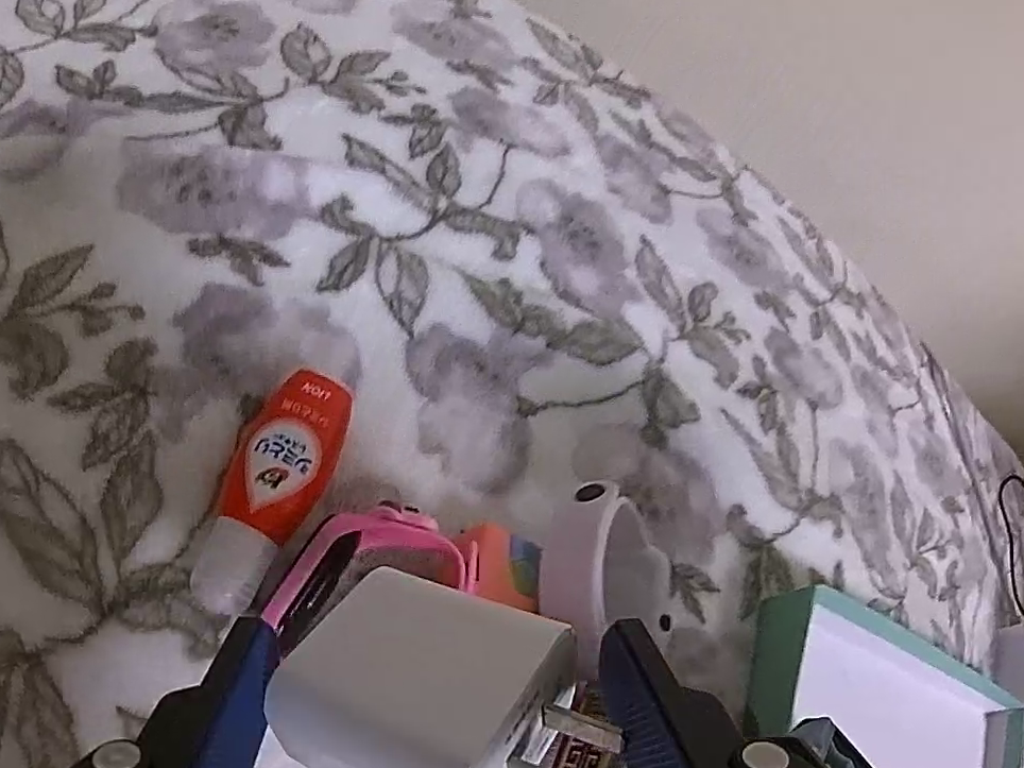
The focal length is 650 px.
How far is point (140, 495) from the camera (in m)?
0.179
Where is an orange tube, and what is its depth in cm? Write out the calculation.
Position in the image: (279, 470)
Edge pixels: (209, 609), (325, 376)
Span in pixels = sqrt((325 - 209)**2 + (609 - 376)**2) = 260 px
Real span ~ 7.6 cm
Depth = focal length * real span / span in pixels = 650 * 7.6 / 260 = 19.0 cm
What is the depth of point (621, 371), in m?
0.261
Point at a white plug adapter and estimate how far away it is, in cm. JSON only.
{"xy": [415, 696], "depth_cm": 9.8}
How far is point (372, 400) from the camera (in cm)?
21.9
